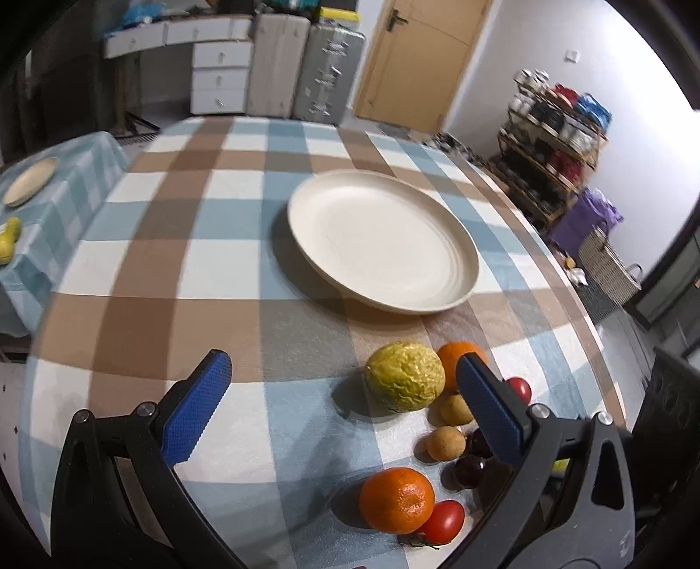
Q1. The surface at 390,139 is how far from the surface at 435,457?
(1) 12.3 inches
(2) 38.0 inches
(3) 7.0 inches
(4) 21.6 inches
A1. (4) 21.6 inches

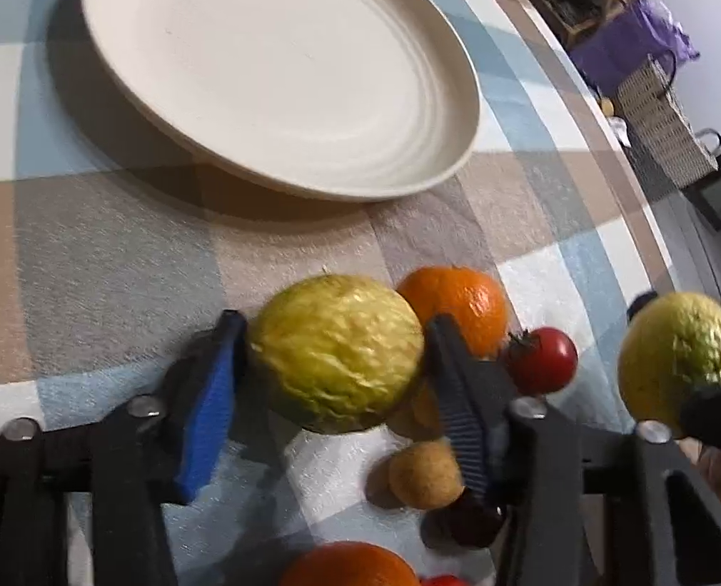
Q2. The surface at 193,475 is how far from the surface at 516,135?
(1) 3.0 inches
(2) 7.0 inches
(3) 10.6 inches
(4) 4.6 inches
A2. (3) 10.6 inches

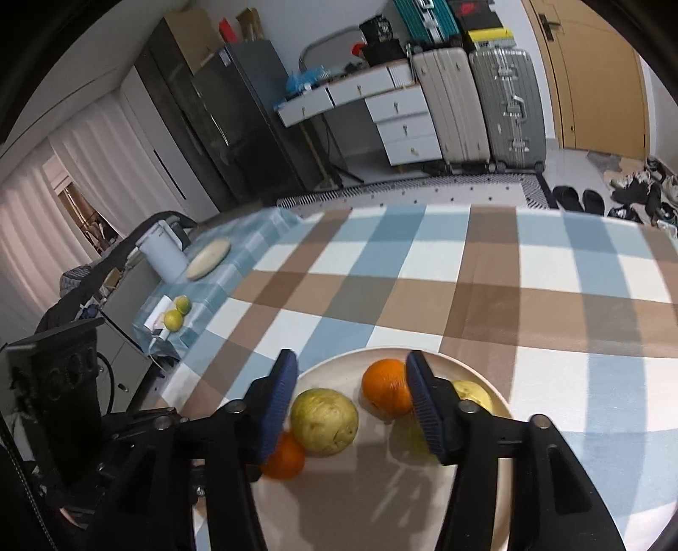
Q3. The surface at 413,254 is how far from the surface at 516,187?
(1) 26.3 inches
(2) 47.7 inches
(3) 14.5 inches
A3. (2) 47.7 inches

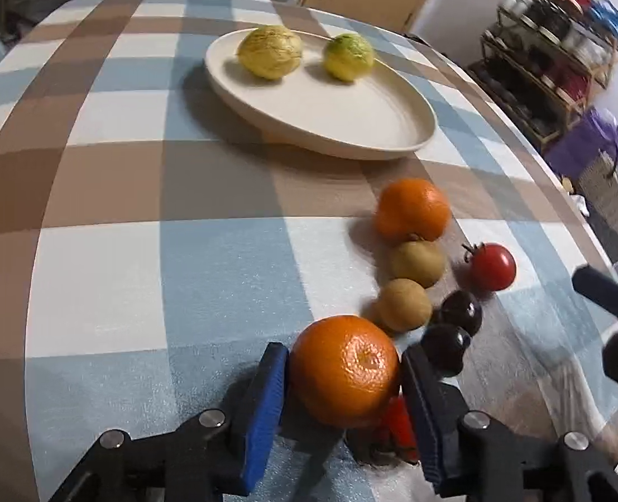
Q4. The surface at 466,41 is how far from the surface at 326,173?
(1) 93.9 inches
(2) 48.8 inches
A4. (1) 93.9 inches

